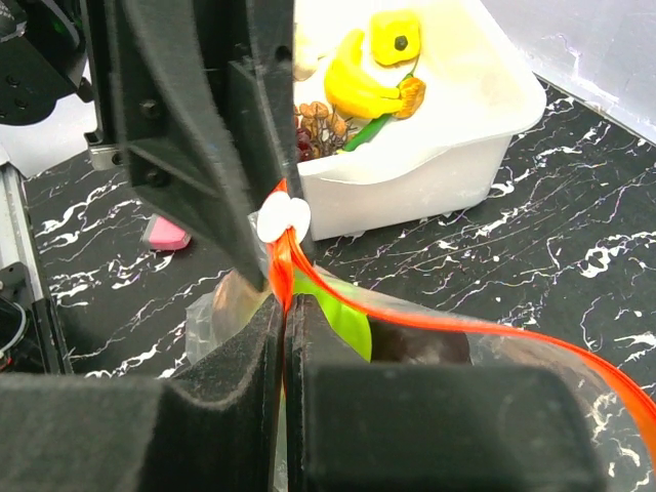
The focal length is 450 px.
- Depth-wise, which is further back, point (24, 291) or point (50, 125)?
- point (50, 125)
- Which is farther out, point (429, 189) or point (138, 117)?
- point (429, 189)
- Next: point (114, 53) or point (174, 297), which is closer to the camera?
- point (114, 53)
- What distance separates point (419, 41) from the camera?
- about 65 centimetres
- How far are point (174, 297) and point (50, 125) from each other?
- about 37 centimetres
